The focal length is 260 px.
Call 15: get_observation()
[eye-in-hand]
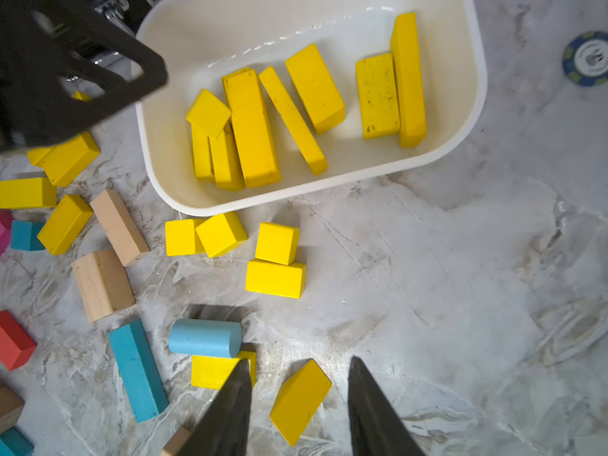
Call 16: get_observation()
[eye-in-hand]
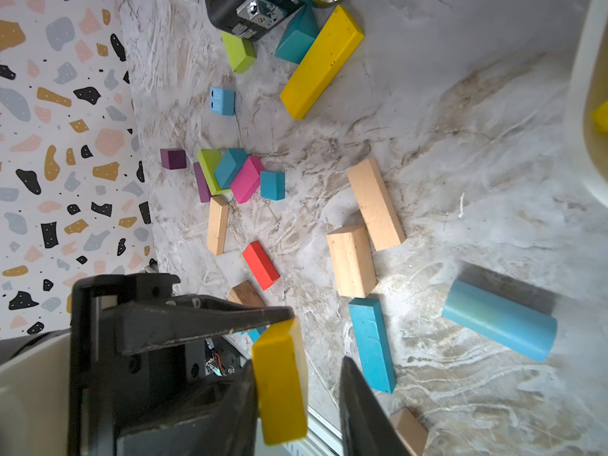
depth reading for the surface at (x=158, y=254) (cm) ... 62.4
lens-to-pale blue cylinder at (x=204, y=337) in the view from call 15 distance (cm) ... 23.0
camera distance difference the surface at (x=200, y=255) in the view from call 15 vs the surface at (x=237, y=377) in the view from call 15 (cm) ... 17.9
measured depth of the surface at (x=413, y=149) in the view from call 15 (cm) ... 22.1
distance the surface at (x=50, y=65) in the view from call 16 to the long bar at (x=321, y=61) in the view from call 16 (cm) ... 58.4
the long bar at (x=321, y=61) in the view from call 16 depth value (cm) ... 22.6
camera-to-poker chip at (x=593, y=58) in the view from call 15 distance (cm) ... 20.6
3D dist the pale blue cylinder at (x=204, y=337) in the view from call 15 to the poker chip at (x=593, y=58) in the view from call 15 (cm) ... 38.7
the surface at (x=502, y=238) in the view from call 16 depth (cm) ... 18.7
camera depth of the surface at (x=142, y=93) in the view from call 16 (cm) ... 48.5
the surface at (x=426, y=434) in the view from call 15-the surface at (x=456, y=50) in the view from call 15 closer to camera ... surface at (x=456, y=50) in the view from call 15
